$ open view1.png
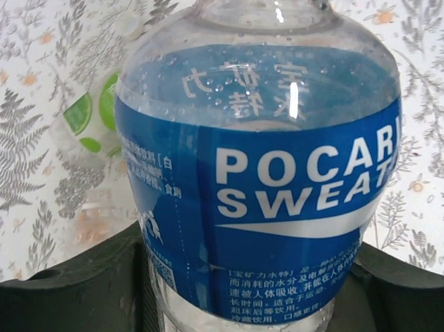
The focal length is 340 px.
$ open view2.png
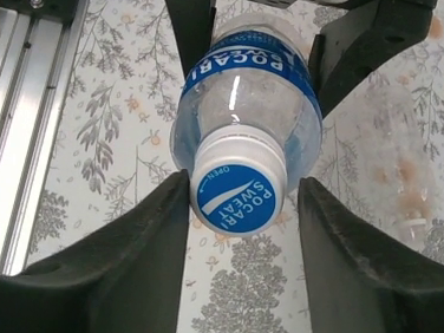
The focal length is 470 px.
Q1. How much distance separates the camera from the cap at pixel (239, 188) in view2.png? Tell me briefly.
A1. The camera is 14.2 cm from the cap at pixel (239, 188) in view2.png.

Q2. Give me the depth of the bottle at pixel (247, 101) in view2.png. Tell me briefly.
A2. Estimated at 16.8 cm.

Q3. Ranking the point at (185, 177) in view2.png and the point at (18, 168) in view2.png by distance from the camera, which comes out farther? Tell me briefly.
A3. The point at (18, 168) in view2.png is further.

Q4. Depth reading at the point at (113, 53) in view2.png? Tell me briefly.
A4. It's about 46.8 cm away.

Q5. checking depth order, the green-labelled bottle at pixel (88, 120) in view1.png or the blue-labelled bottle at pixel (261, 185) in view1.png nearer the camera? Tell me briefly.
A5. The blue-labelled bottle is nearer.

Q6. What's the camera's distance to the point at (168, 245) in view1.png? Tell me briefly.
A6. It's about 7.2 cm away.

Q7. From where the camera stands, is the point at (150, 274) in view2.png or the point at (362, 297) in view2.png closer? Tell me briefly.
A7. It looks like the point at (362, 297) in view2.png is nearer.

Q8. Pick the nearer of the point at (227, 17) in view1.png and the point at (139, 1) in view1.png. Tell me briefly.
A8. That's the point at (227, 17) in view1.png.

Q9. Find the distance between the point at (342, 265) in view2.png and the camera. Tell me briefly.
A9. About 7.9 cm from the camera.

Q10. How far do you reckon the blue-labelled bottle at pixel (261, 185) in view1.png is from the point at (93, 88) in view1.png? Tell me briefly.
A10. That's roughly 33.7 cm.

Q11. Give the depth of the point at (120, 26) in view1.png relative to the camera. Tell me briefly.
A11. Estimated at 41.7 cm.

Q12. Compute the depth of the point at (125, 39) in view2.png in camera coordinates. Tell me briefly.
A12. Close to 47.5 cm.

